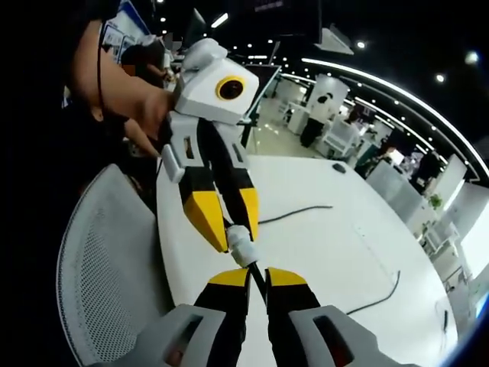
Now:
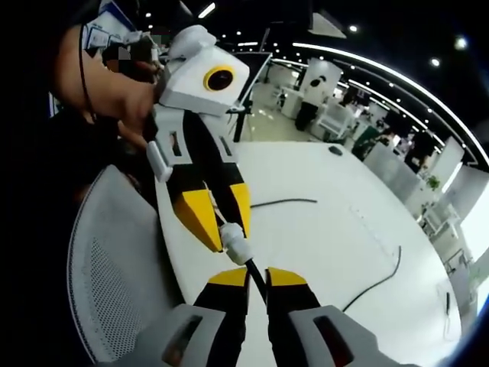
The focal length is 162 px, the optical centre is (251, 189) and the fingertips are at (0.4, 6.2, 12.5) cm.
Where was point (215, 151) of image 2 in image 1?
[227, 156]
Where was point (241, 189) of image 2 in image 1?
[250, 194]
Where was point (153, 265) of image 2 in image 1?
[146, 269]
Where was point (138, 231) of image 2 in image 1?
[135, 233]
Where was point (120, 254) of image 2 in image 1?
[114, 253]
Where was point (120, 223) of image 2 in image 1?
[117, 223]
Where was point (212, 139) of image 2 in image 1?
[224, 145]
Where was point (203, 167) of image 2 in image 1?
[214, 170]
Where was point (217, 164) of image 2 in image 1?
[228, 169]
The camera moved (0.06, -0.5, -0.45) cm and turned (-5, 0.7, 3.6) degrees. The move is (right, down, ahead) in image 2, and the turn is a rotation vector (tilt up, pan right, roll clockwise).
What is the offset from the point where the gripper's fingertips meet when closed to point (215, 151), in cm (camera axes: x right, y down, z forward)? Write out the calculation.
Match in image 1: (227, 156)
Lens distortion: small
With the camera's turn undone = (227, 156) rotated by (5, -0.7, -3.6) degrees = (222, 143)
Disparity in y = 143 − 151 = -8 px, too small to triangulate
Estimated depth ≈ 13.8 cm
Right of the camera ≈ -3.2 cm
Down from the camera ≈ -3.4 cm
From the fingertips = (right, down, depth) − fingertips = (-3.2, -3.4, 13.8) − (0.4, 6.2, 12.5) = (-3.6, -9.6, 1.3) cm
Is that point where the fingertips would close? no
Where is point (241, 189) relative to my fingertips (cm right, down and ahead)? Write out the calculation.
Match in image 1: (250, 194)
Lens distortion: small
With the camera's turn undone = (250, 194) rotated by (5, -0.7, -3.6) degrees = (248, 180)
Disparity in y = 180 − 189 = -9 px, too small to triangulate
Estimated depth ≈ 13.6 cm
Right of the camera = (x − centre x) × depth / focal length = (241 − 251) × 13.6 / 162 = -0.8 cm
Down from the camera = (y − centre y) × depth / focal length = (189 − 189) × 13.6 / 162 = 0.0 cm
From the fingertips = (right, down, depth) − fingertips = (-0.8, 0.0, 13.6) − (0.4, 6.2, 12.5) = (-1.2, -6.2, 1.1) cm
Is that point where the fingertips would close? no
